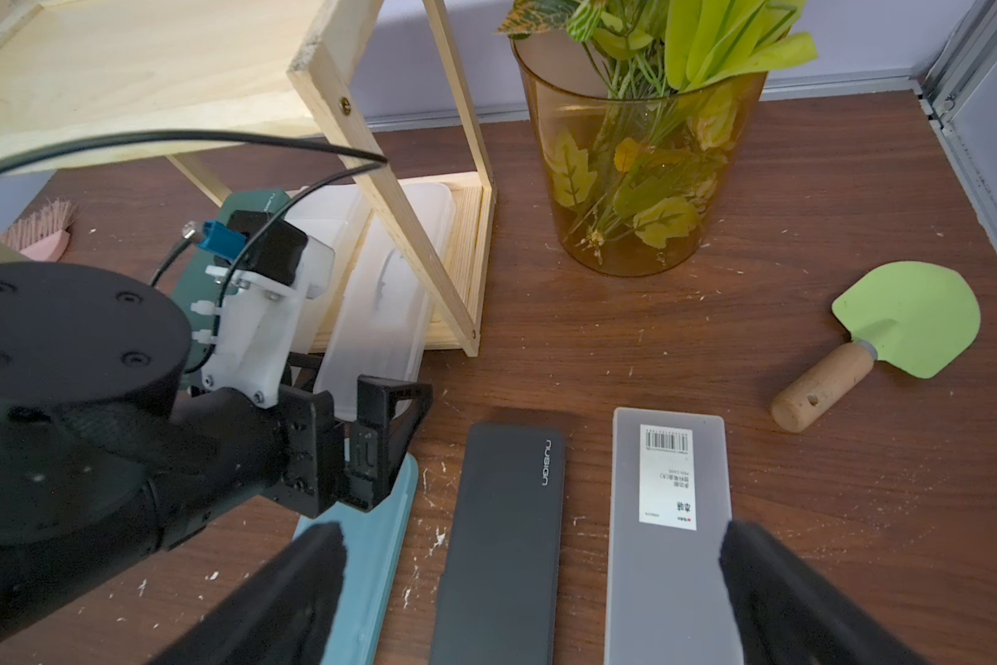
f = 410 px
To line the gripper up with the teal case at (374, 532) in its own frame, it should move 3.8 inches to the left and 6.5 inches down.
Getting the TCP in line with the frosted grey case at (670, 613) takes 3.4 inches to the right and 6.0 inches down.
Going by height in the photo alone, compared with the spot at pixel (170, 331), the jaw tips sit lower.
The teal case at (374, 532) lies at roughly 11.1 inches from the camera.
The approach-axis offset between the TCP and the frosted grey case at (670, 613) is 2.8 inches.
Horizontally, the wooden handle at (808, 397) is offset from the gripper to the right.
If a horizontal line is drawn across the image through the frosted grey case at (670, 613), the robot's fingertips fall above it.
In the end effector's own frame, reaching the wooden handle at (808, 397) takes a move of 7.3 inches to the right, 2.9 inches down and 5.9 inches forward.
